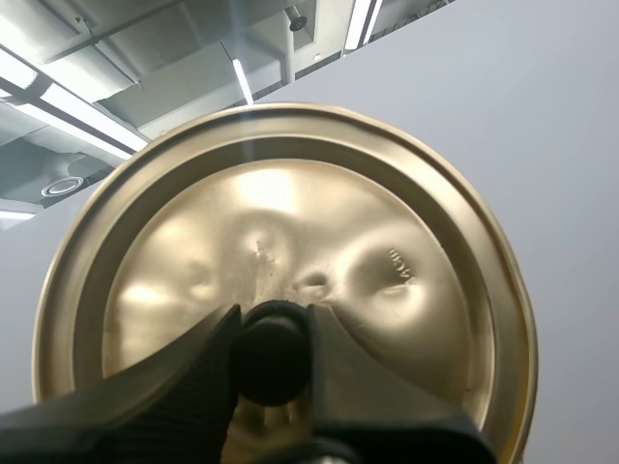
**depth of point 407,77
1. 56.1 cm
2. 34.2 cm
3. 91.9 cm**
2

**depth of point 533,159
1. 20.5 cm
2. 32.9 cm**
2

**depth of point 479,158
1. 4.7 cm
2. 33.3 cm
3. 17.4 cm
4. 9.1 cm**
2

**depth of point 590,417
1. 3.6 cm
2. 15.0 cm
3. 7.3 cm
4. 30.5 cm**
4

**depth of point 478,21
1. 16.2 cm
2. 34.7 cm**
2

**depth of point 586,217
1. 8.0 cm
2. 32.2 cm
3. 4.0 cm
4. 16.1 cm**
2

